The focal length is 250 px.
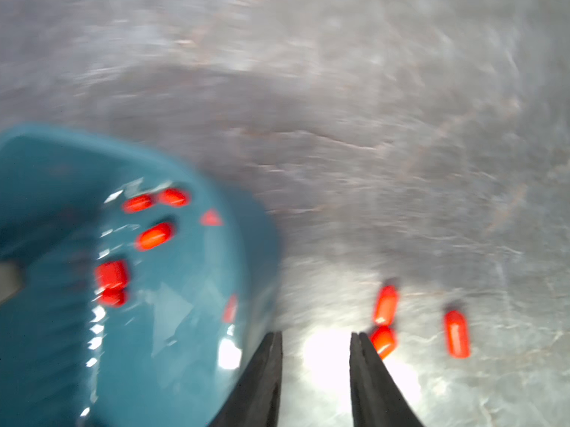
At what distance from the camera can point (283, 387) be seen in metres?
0.158

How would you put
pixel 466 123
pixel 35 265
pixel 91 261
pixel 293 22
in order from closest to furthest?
pixel 466 123, pixel 293 22, pixel 35 265, pixel 91 261

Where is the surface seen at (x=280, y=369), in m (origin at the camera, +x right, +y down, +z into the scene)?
(-0.001, 0.055, 0.096)

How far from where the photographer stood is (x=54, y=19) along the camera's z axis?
220 mm

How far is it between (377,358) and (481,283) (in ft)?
0.262

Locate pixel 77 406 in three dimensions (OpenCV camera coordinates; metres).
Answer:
(-0.157, 0.138, 0.215)

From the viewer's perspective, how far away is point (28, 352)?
187mm

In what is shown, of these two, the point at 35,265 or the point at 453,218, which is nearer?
the point at 453,218

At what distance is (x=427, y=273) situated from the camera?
12.4 centimetres

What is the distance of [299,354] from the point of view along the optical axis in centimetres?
15.3

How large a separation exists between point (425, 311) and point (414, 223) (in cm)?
4.3

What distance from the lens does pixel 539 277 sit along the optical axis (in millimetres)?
106

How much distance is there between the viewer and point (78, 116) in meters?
0.215

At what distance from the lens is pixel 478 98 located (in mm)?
112

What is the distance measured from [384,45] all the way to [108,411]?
0.305m

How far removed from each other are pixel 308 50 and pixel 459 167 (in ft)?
0.338

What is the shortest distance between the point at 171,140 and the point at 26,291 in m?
0.126

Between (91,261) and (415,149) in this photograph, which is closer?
(415,149)

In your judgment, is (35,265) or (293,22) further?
(35,265)

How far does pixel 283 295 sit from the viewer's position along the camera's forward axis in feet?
0.509

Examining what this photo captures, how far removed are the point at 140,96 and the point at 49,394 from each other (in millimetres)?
209

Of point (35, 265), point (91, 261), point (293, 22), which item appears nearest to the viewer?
point (293, 22)

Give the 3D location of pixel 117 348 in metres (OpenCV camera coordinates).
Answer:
(-0.123, 0.094, 0.206)
